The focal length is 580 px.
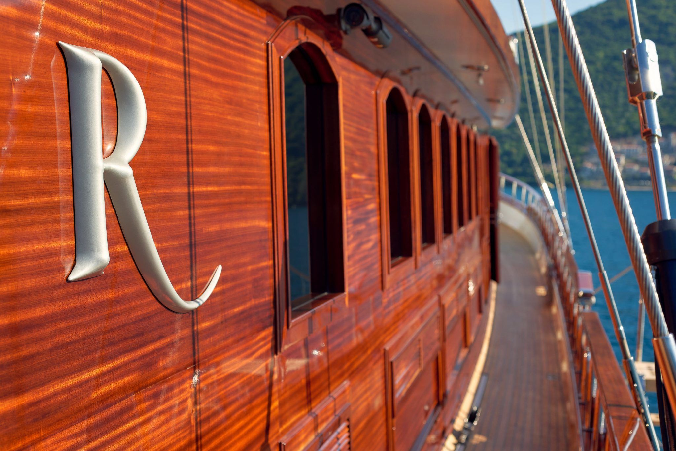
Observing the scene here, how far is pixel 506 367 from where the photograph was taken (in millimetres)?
5125

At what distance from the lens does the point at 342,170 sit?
206cm

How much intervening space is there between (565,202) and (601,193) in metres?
51.1

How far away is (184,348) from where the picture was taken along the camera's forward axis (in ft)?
3.84

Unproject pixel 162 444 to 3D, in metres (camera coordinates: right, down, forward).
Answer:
(-0.33, 0.42, 1.10)

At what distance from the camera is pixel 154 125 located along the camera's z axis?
3.53 ft

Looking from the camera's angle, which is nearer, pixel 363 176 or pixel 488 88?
pixel 363 176

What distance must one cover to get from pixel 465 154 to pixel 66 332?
15.9 ft

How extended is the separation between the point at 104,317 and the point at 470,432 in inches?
136

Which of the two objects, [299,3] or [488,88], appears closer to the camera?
[299,3]

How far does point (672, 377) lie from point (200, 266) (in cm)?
88

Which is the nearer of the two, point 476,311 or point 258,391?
point 258,391

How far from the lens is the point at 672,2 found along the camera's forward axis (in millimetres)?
11234

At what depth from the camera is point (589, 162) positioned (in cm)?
2866

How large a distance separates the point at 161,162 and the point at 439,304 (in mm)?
2909

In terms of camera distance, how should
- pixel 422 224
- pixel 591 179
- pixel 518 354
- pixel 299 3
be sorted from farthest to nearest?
pixel 591 179 > pixel 518 354 > pixel 422 224 > pixel 299 3

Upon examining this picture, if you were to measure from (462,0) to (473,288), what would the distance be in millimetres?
3706

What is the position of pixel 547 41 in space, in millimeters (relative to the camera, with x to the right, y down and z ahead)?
(2504, -2209, 6910)

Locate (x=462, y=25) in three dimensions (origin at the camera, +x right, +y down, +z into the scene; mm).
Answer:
(535, -855, 2471)

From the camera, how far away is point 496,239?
7.77 meters

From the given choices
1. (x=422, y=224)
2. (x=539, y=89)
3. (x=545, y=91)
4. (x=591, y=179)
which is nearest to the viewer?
(x=545, y=91)

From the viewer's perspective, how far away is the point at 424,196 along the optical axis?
3.84 meters

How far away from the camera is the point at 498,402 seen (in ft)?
14.4
